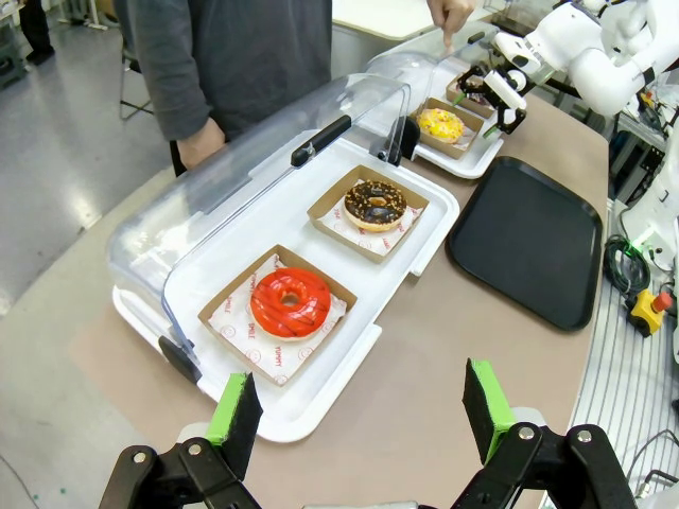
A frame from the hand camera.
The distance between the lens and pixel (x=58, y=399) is 115.3 centimetres.
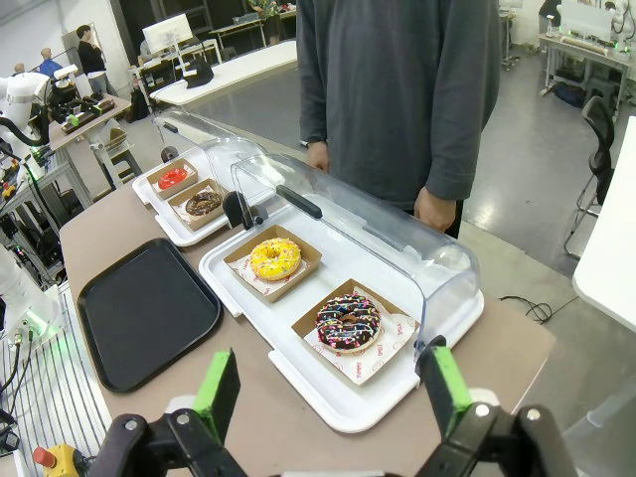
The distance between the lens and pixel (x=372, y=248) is 39.1 centimetres.
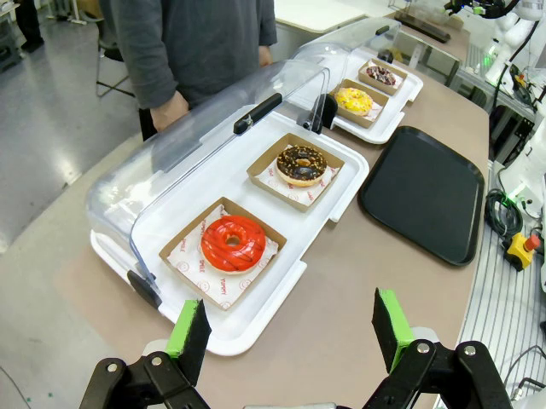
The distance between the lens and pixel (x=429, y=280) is 47.9 centimetres.
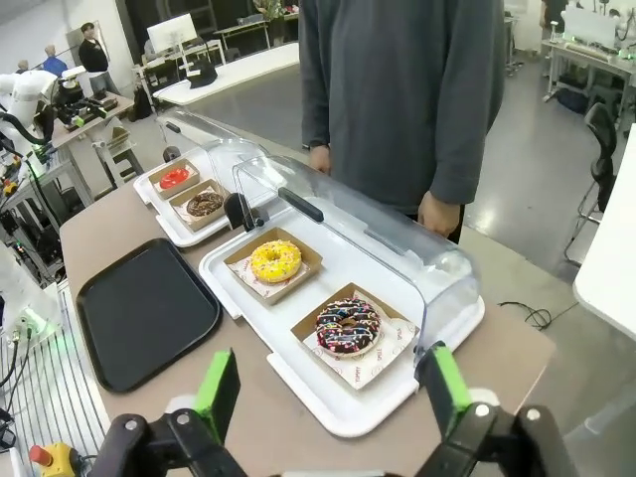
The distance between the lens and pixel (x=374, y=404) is 43.4 centimetres.
